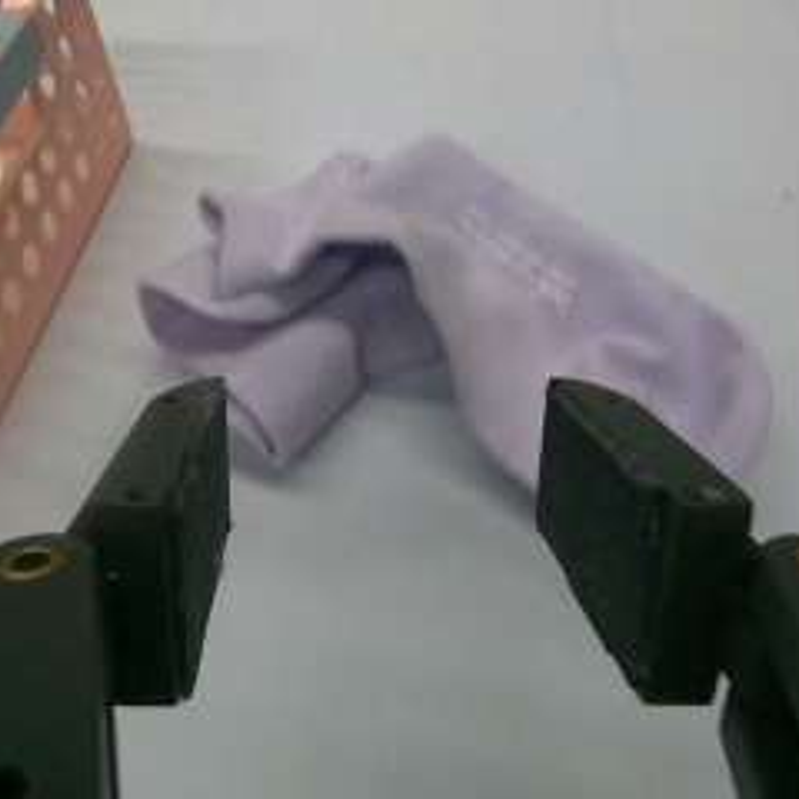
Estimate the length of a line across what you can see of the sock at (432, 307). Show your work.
Real span ≈ 16.1 cm
Endpoints: (145, 281), (741, 336)
Span in pixels = √((741 − 145)² + (336 − 281)²) = 599 px
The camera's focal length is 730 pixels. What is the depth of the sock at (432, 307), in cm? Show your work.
Depth = focal length × real span ÷ span in pixels = 730 × 16.1 ÷ 599 = 19.6 cm
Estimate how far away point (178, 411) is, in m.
0.095
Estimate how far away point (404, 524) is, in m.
0.184
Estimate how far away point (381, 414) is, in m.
0.202
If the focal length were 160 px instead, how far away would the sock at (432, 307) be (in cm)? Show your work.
Depth = focal length × real span ÷ span in pixels = 160 × 16.1 ÷ 599 = 4.3 cm
